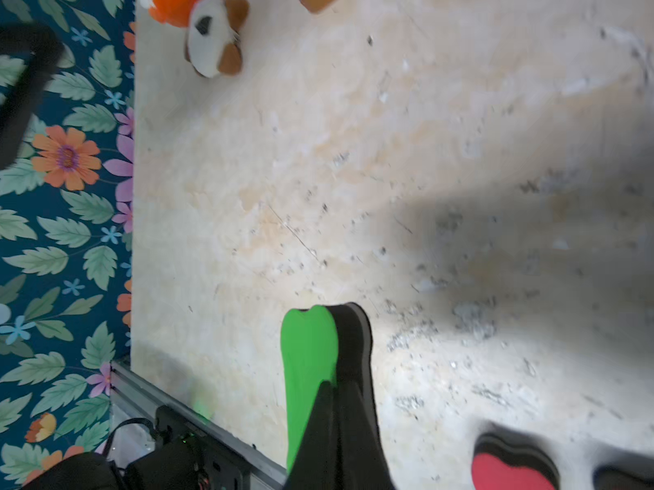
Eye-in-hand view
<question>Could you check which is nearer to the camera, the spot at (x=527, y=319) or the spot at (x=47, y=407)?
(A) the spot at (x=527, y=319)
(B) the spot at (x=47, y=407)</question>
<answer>A</answer>
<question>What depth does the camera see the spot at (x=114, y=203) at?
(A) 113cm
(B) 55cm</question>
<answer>B</answer>
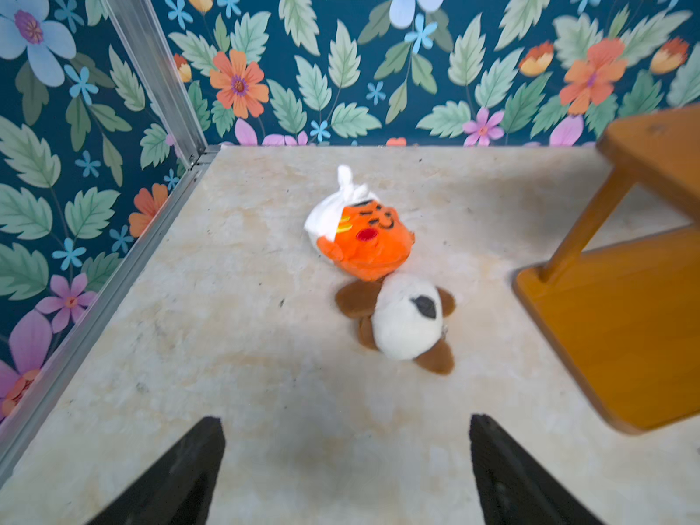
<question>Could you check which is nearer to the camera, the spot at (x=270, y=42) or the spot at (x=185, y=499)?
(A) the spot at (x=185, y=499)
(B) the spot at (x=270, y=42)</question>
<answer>A</answer>
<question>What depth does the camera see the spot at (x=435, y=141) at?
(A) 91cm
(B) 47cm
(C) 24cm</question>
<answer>B</answer>
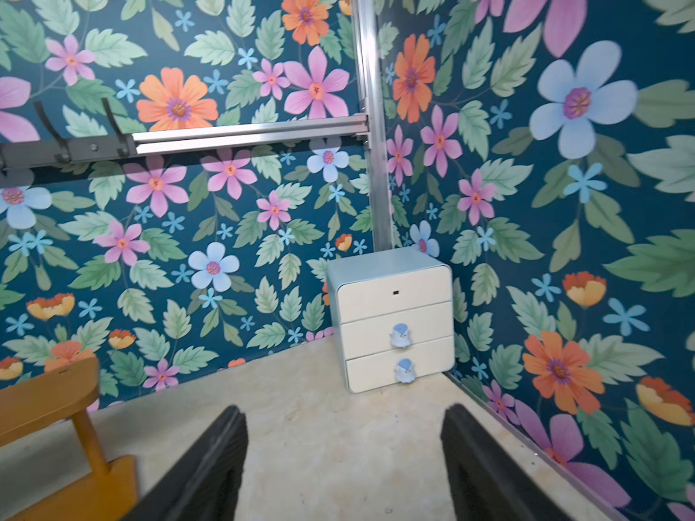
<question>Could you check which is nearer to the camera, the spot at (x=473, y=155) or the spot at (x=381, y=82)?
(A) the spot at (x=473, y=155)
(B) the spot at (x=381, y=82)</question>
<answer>A</answer>
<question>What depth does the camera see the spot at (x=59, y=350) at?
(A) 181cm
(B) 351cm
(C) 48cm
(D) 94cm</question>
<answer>C</answer>
